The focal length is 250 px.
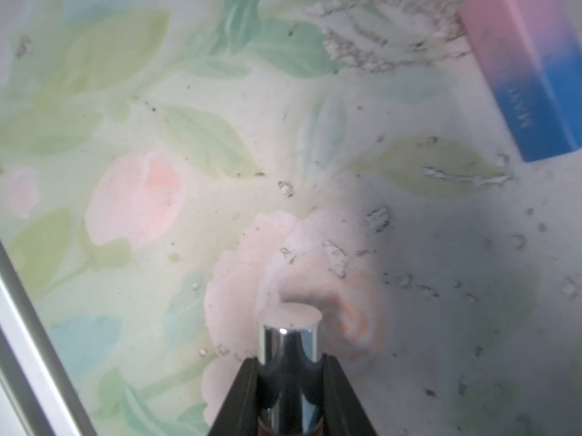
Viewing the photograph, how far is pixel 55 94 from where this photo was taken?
9.7cm

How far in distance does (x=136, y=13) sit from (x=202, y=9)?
0.087 ft

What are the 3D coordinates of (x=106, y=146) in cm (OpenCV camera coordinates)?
(-7.4, -2.7, 9.8)

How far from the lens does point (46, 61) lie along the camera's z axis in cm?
9.7

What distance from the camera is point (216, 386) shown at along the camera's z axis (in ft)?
0.329

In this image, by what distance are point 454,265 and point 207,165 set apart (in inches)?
4.39

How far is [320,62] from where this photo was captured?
10.5cm

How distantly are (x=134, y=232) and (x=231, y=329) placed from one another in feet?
0.178

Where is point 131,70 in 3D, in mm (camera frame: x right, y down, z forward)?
(-64, -55, 99)

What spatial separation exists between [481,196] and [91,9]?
0.576ft

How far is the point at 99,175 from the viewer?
9.8 centimetres

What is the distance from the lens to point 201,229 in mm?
101

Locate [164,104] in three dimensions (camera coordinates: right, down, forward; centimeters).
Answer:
(-5.1, -4.3, 10.0)

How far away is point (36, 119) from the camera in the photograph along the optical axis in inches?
3.79

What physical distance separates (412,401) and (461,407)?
23 mm

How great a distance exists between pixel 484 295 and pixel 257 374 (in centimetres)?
10.1

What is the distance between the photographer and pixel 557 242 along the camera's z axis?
114 mm

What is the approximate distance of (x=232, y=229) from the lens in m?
0.102
